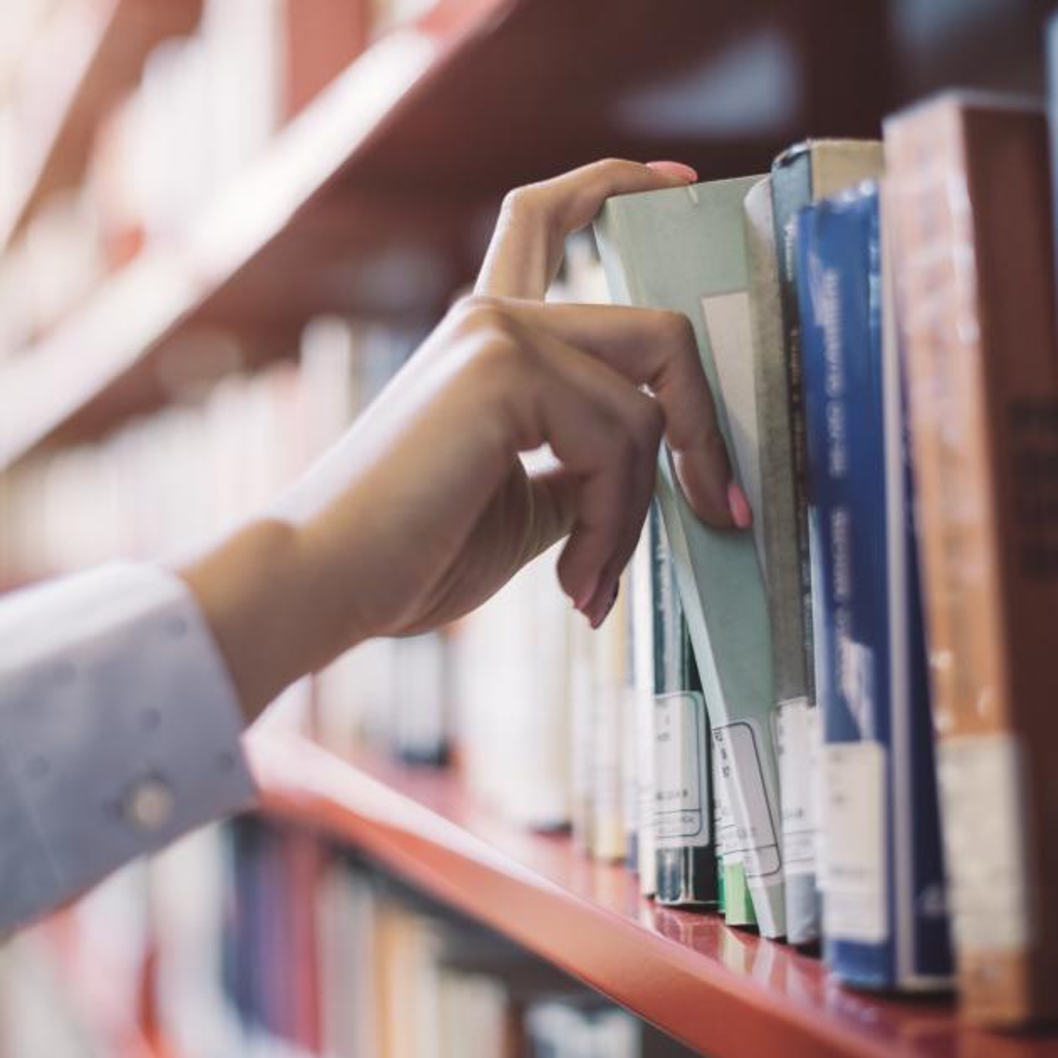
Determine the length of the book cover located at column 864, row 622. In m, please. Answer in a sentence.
The object referred to as the book cover located at column 864, row 622 is roughly 0.221 meters long.
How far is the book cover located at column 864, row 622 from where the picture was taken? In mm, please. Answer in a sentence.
The distance between the lens and the book cover located at column 864, row 622 is 645 millimeters.
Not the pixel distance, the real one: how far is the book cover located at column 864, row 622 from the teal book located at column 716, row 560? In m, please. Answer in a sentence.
The estimated distance from the teal book located at column 716, row 560 to the book cover located at column 864, row 622 is 0.099 meters.
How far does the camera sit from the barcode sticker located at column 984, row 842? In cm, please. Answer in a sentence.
From where the picture was taken, the barcode sticker located at column 984, row 842 is about 61.0 centimeters away.
